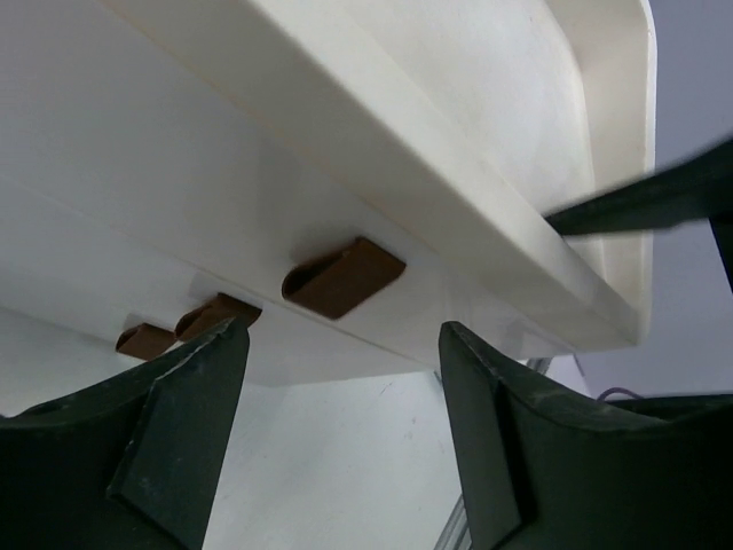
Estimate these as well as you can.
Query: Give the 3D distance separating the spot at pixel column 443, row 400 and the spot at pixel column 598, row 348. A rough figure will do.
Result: approx 32 centimetres
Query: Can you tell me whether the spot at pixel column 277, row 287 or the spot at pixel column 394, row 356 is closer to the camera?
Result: The spot at pixel column 277, row 287 is nearer.
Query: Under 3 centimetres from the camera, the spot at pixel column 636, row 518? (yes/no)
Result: No
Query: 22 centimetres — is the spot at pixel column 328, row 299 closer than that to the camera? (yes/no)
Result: Yes
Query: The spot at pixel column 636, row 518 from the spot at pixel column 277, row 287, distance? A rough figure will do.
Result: Roughly 13 centimetres.
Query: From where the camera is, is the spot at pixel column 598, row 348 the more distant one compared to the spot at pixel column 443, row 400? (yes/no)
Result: No
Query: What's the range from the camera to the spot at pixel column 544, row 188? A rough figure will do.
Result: Estimated at 17 centimetres.
